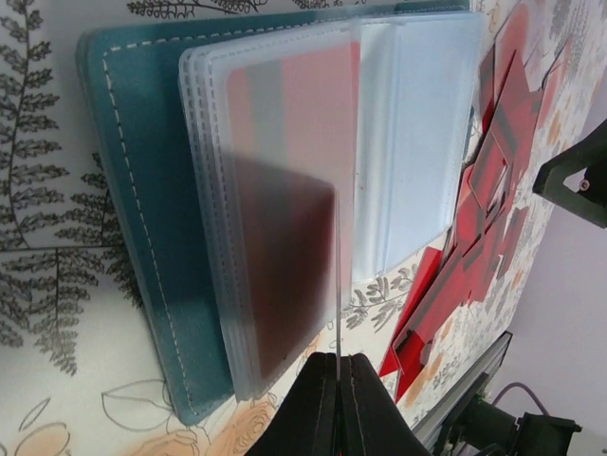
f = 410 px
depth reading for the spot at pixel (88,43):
66 mm.
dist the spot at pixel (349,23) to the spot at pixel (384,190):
59 mm.
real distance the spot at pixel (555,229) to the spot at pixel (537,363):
266 mm.
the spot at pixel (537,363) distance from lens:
775 mm.
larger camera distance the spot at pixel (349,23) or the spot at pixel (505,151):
The spot at pixel (505,151).
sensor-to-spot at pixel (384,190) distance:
147 mm.
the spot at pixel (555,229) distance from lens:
749 mm.
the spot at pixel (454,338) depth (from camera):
387 mm.
